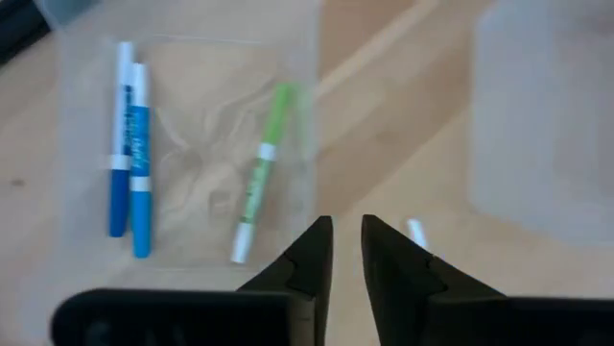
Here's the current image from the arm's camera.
[INFO] camera-to-green marker at (261, 173) distance: 0.23 meters.
[INFO] pixel (90, 62)-pixel (534, 53) closer to camera: Pixel (90, 62).
[INFO] camera range to pixel (368, 266): 0.08 meters.
[INFO] 3D dist pixel (368, 266) to the green marker at (261, 173): 0.16 meters.
[INFO] measured depth of pixel (480, 279): 0.27 meters.
